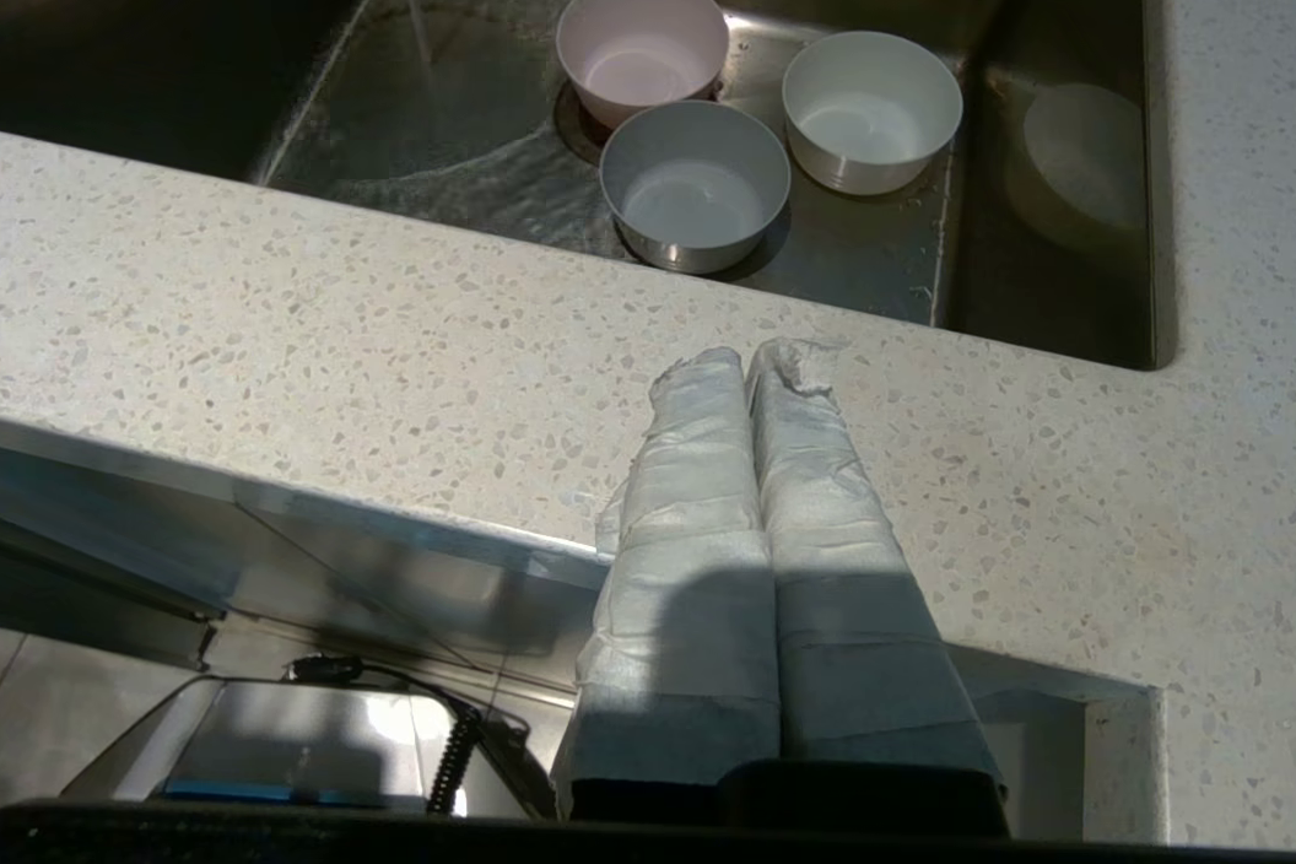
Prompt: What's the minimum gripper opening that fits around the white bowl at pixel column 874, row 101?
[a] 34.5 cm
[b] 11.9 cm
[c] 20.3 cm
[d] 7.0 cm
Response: b

